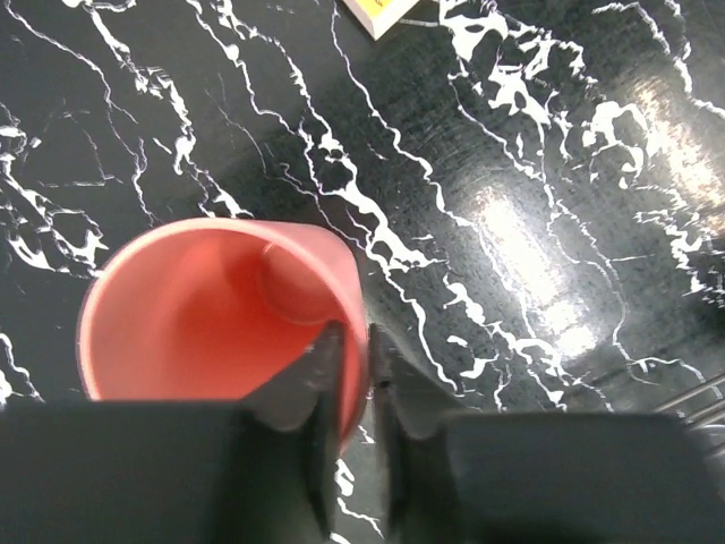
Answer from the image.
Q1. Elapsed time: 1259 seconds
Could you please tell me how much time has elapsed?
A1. 1259 seconds

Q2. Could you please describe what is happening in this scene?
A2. A gripper with dark fingers is at the rim of a cup, which appears to be tipped on its side. Part of a small yellowish object shows at the top edge, and some thin metallic rods are visible at the lower right. Light reflects off the shiny surface on the right.

Q3. Estimate the distance that separates the tabletop @ (544, 136) and the cup @ (193, 317). Report lengths in inches.
A3. 7.7

Q4. Where along the depth axis is the tabletop @ (544, 136), counting from the camera? Report lengths in inches.
A4. 9.1

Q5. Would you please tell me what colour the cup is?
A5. The cup is a pinkish coral red.

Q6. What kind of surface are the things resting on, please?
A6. A black, marble-patterned surface with white veins

